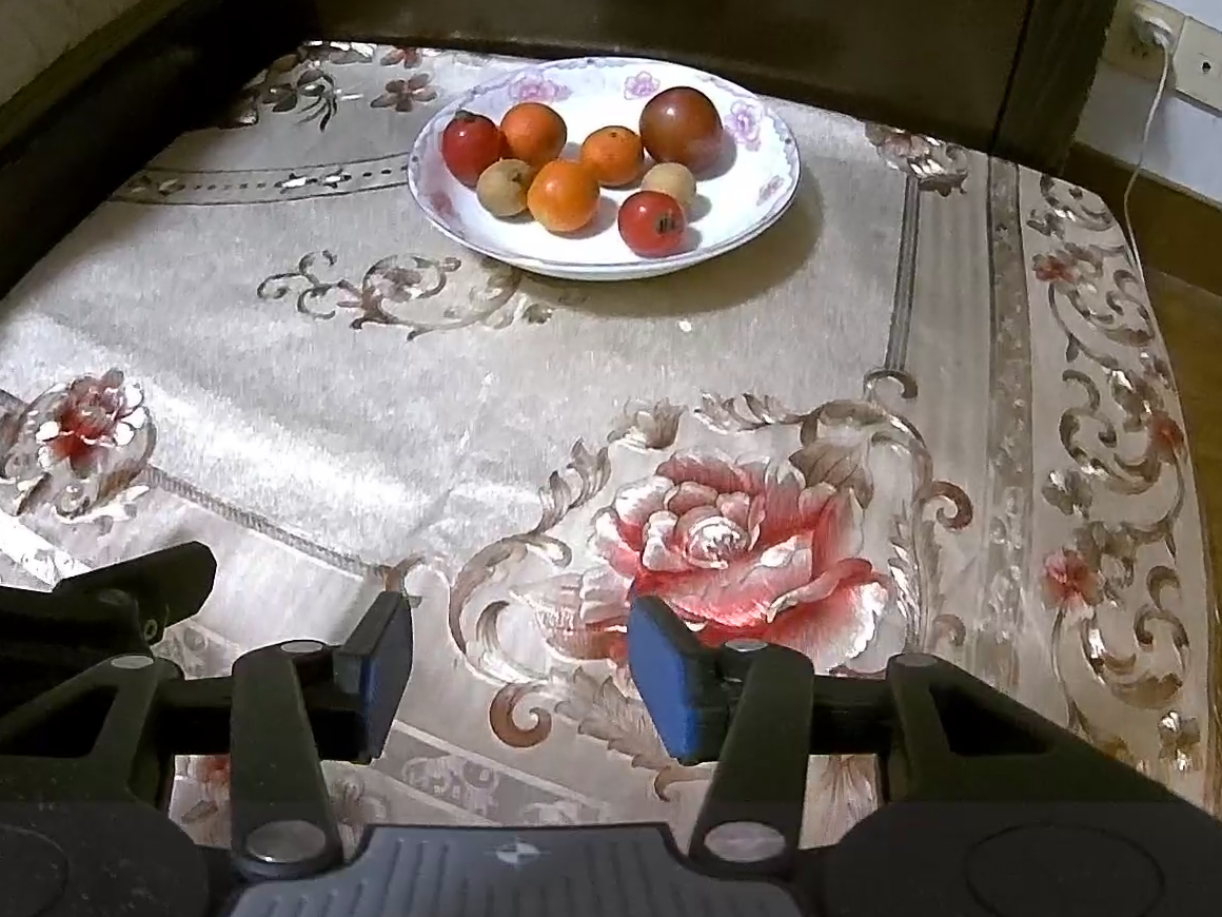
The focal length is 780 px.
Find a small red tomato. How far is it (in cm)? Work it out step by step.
Location: (649, 220)
Edge pixels: (617, 223), (685, 223)
Span in pixels = 685 - 617 = 68 px
Actual span ≈ 2.9 cm
Distance from the camera = focal length * actual span / span in pixels = 780 * 2.9 / 68 = 33.3 cm
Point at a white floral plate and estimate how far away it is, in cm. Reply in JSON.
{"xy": [748, 187], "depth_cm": 34.7}
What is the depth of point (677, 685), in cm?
10.1
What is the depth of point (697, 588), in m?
0.241
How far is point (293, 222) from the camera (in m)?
0.383
